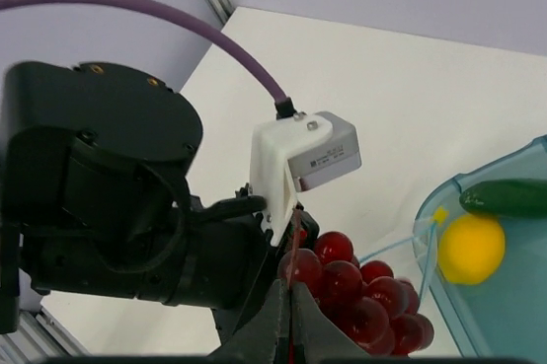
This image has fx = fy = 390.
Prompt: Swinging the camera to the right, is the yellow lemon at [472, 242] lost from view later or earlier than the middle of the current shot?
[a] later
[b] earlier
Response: a

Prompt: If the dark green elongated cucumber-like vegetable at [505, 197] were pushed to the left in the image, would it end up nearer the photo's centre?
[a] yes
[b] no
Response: a

